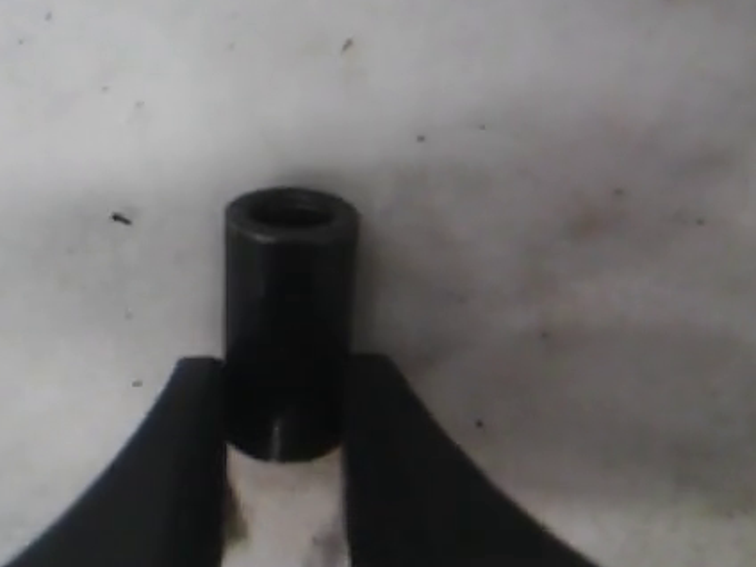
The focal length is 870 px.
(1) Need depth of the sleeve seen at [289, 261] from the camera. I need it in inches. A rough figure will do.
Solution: 4in
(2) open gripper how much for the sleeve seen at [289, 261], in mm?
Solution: 17mm
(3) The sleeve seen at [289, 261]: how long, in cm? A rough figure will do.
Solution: 4cm
